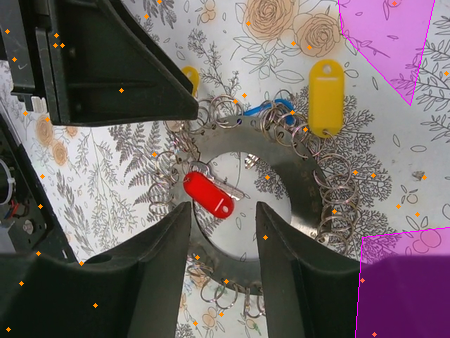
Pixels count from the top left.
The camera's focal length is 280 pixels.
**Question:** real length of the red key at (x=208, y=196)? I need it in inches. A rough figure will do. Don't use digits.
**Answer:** Two inches.

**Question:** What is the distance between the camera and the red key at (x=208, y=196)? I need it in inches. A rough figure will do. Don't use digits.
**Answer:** Nine inches.

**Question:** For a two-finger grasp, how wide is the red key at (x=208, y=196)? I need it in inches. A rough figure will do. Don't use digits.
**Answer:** One inch.

